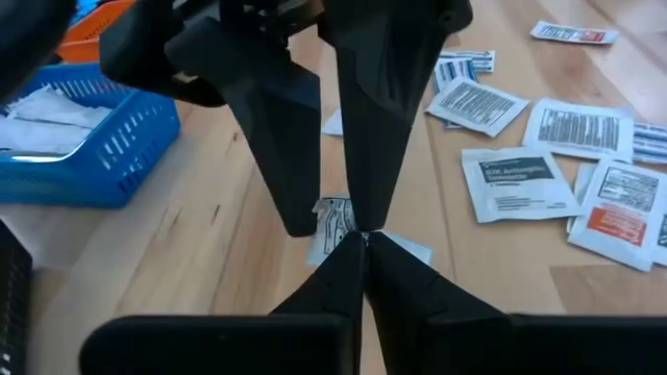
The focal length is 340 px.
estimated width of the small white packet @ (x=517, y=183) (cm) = 5.3
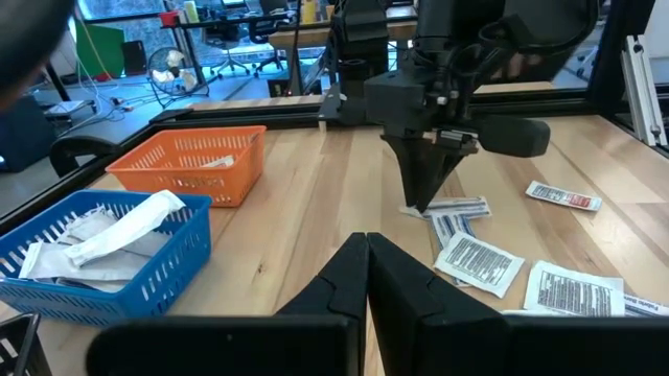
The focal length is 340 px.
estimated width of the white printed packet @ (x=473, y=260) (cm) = 5.6
